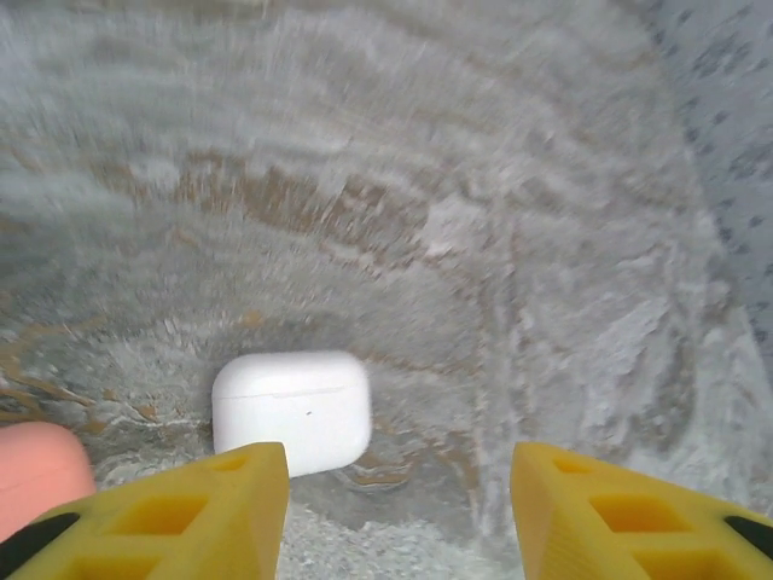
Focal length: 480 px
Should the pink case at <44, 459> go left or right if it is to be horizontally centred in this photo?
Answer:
Right.
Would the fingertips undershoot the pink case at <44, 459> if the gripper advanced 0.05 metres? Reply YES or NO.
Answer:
NO.
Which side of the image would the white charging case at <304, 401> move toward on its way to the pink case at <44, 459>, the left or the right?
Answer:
Left.
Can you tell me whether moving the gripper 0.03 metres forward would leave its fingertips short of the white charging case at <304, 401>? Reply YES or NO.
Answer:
YES.
